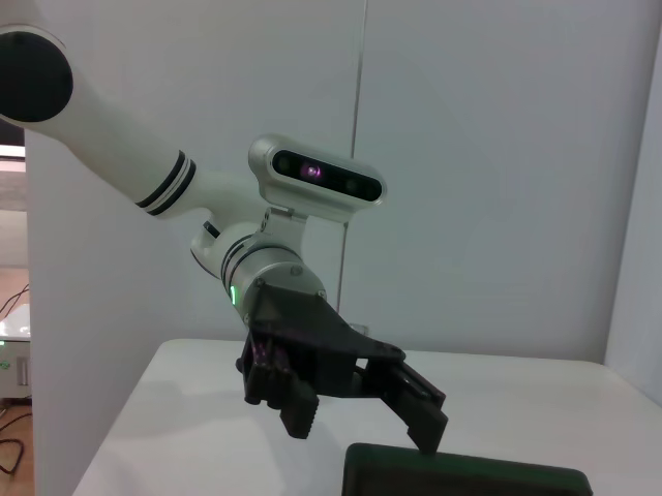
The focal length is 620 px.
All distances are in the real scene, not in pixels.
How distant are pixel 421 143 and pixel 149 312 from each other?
1.348ft

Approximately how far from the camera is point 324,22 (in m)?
0.741

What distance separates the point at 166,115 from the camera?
29.57 inches

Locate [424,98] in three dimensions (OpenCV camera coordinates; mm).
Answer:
(107, -187, 775)

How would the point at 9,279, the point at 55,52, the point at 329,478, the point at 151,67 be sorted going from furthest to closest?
the point at 9,279
the point at 151,67
the point at 329,478
the point at 55,52

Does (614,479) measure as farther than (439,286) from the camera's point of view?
No

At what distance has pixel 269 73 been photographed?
2.460 ft

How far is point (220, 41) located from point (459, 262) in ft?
1.343

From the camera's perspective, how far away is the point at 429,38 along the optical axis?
0.758 metres

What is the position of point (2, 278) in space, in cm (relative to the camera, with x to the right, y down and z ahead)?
(-194.1, 16.4, 366.1)

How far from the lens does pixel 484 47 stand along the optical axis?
2.513 feet

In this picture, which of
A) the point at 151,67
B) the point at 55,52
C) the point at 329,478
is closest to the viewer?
the point at 55,52

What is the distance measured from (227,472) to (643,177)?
2.006ft

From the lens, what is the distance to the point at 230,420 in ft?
2.011

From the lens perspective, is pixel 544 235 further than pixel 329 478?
Yes

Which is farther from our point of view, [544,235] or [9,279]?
[9,279]

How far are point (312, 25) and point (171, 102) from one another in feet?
0.626

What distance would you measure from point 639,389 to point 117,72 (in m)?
0.746

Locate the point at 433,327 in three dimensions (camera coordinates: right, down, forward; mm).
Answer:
(131, 106, 858)

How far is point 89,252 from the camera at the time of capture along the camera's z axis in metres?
0.787

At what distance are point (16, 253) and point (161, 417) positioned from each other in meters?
4.017

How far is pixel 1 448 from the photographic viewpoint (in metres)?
1.992

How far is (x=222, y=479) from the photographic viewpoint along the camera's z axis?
0.516 meters
